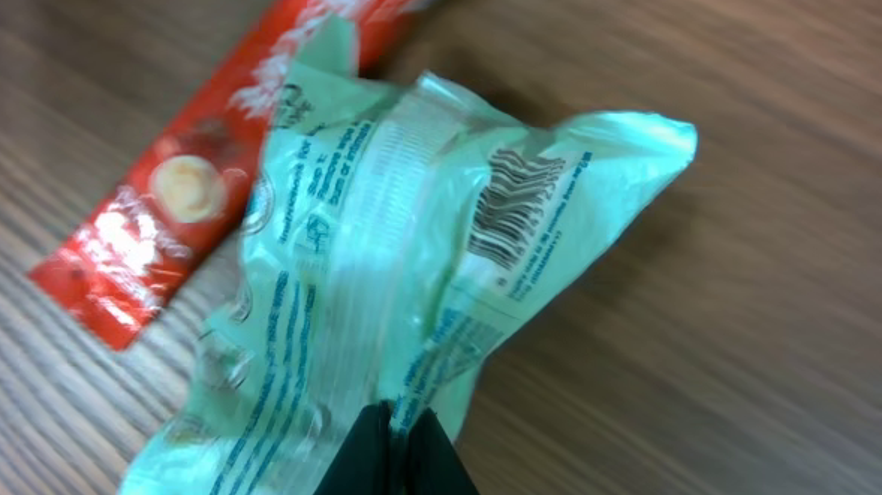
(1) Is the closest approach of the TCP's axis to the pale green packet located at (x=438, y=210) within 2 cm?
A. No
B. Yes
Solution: A.
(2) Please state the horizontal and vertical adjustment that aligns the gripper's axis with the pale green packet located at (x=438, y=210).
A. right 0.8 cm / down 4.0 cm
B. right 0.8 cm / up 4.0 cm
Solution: B.
